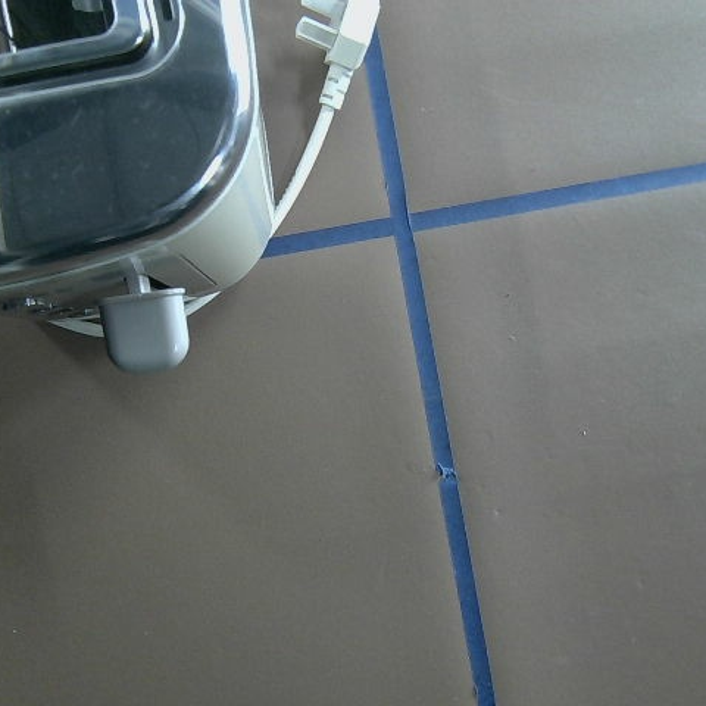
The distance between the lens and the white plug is 32.6 cm.
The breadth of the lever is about 2.6 cm.
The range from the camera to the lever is 22.2 cm.
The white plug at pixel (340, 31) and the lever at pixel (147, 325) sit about 19.0 cm from each other.
